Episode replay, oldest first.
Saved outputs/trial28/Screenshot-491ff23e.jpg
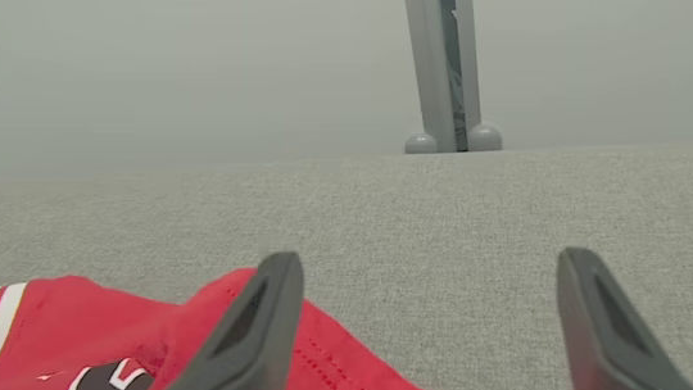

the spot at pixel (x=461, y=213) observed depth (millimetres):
350
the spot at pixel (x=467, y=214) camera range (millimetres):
349
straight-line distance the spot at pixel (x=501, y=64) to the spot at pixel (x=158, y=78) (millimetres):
400
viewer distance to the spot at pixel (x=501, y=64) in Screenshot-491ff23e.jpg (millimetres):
683
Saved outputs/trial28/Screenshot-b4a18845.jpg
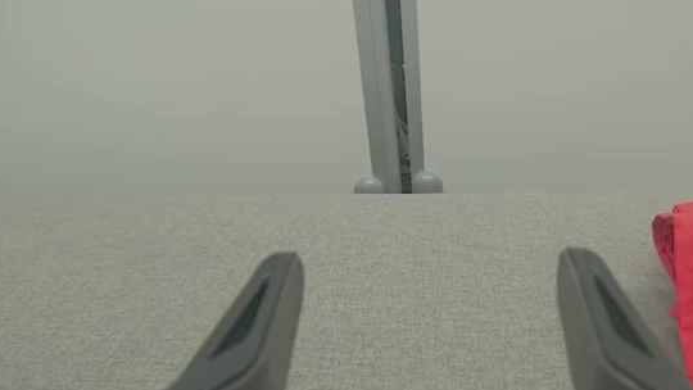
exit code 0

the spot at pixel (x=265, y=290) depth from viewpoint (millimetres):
97
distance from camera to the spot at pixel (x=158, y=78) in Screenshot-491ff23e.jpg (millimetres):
776
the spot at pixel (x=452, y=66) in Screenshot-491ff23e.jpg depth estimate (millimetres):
705
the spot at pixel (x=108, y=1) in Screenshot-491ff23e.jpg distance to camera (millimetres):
738
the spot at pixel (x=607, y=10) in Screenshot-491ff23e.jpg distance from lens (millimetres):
623
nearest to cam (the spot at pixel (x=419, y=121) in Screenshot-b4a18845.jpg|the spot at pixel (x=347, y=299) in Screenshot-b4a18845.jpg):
spot at pixel (x=347, y=299) in Screenshot-b4a18845.jpg
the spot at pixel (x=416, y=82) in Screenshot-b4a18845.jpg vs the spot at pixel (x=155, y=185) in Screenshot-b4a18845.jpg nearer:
spot at pixel (x=416, y=82) in Screenshot-b4a18845.jpg
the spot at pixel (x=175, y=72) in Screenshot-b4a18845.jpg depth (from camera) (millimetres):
793
